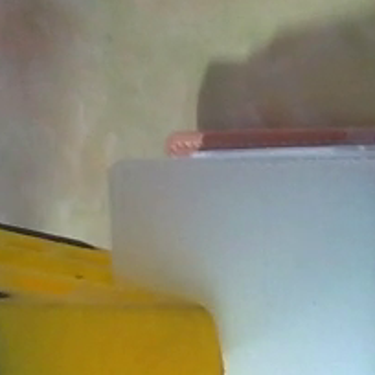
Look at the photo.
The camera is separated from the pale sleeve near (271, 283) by 13 cm.
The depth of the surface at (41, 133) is 26 cm.
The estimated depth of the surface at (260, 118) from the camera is 16 cm.
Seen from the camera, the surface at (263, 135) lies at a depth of 16 cm.
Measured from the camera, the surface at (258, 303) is 13 cm away.
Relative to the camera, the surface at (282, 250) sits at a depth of 13 cm.
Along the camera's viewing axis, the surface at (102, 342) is 10 cm out.
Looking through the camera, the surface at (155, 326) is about 11 cm away.
